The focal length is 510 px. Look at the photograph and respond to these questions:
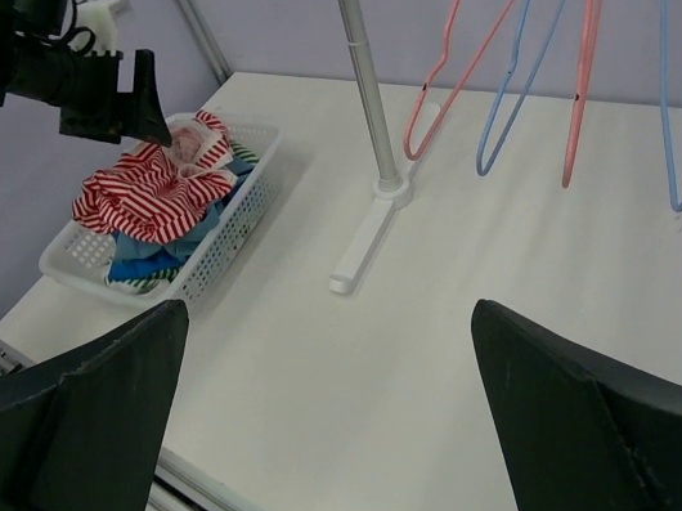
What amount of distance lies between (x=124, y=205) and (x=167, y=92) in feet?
1.706

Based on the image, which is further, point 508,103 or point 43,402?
point 508,103

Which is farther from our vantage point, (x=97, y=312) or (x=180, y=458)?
(x=97, y=312)

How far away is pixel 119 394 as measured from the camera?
0.101 meters

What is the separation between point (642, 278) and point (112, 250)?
2.424 feet

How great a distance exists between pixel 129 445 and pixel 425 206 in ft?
2.103

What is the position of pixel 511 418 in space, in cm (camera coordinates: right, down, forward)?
(4.0, 3.8, 11.8)

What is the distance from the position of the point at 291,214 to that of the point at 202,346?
0.241 m

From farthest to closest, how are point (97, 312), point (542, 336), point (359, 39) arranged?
1. point (97, 312)
2. point (359, 39)
3. point (542, 336)

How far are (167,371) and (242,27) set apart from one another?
1004mm

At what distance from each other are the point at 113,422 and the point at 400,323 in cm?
53.0

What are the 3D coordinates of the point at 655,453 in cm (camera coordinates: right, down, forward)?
(4.1, 2.6, 6.6)

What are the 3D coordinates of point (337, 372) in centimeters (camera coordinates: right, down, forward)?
(-0.4, 13.7, 59.6)

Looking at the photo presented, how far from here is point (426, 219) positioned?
70.3cm

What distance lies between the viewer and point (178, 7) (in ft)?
3.264

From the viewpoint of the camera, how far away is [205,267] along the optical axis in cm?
68.7

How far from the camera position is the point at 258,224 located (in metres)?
0.786

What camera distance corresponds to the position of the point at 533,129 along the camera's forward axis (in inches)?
29.65

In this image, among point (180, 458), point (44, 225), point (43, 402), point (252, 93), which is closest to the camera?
point (43, 402)

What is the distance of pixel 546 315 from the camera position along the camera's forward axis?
0.565 m

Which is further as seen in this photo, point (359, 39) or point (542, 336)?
point (359, 39)

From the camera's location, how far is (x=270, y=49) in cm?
100.8

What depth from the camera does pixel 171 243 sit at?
64.6cm
